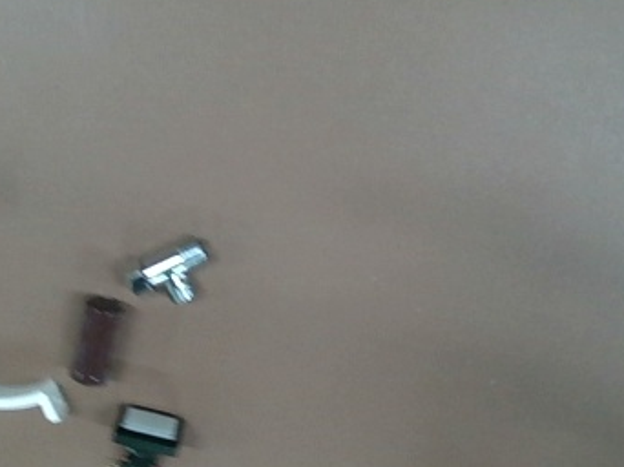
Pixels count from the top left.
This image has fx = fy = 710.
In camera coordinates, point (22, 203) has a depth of 19 in.
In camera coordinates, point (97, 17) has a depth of 18 in.
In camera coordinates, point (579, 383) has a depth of 22 in.
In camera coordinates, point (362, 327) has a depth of 21 in.
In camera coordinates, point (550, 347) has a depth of 22 in.
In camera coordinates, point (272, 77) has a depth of 19 in.
